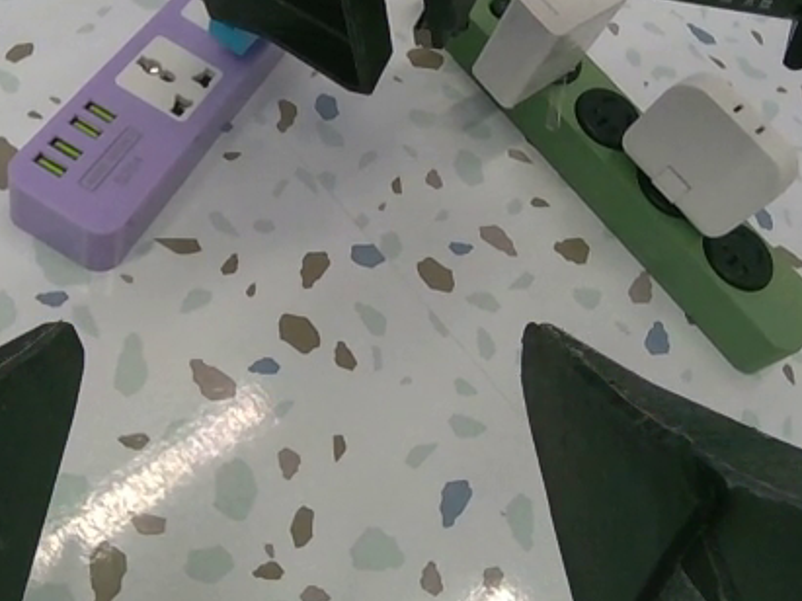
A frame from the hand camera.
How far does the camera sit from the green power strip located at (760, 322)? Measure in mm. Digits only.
343
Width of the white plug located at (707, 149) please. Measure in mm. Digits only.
62
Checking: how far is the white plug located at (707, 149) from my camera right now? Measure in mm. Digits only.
328
